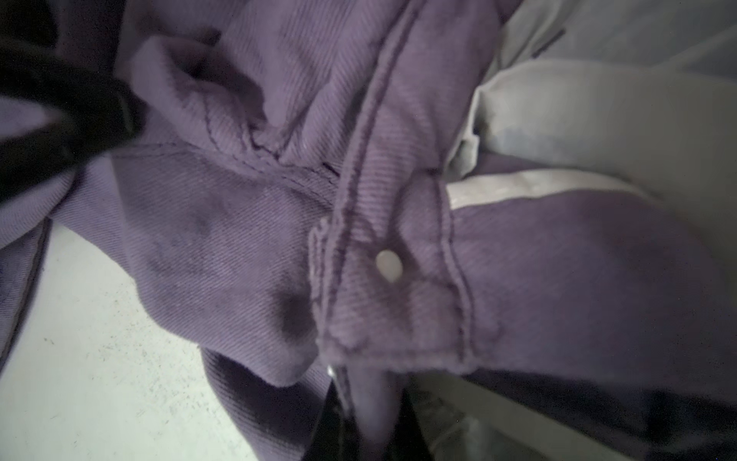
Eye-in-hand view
From the viewpoint of this photo, the surface at x=451, y=287 is 6.3 cm away.
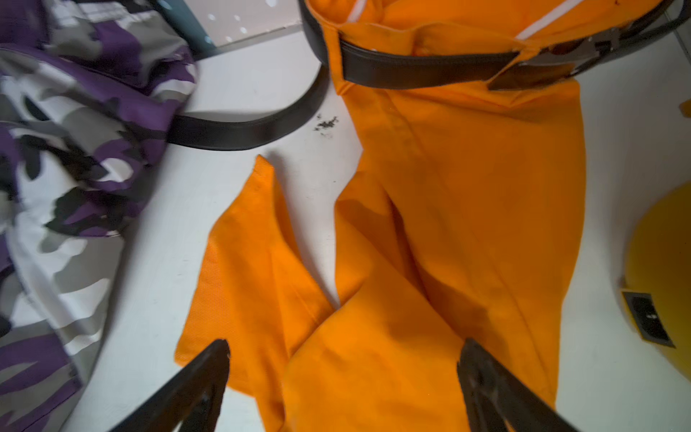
From the viewpoint of this photo, the surface at x=238, y=269 is 24.1 cm away.
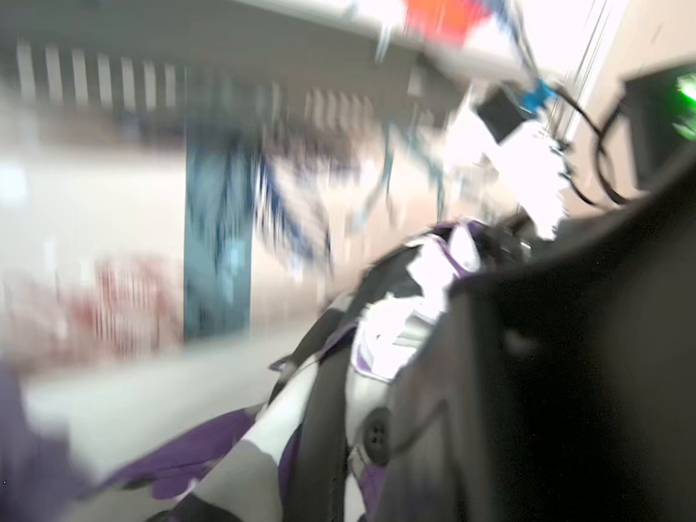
From the viewpoint of this photo, the surface at x=10, y=508 is 40.8 cm away.
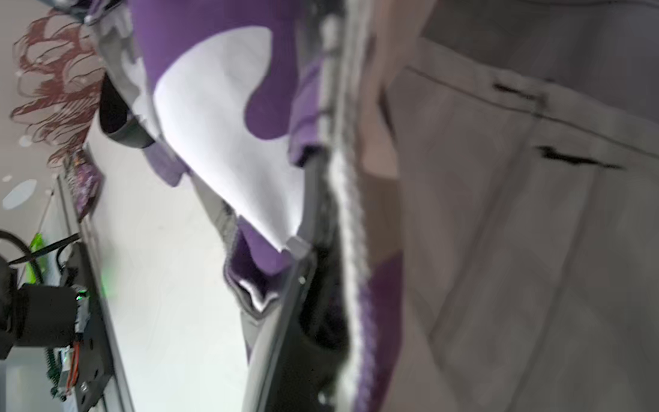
From the viewpoint of this photo, the surface at x=129, y=182 is 42.4 cm away.
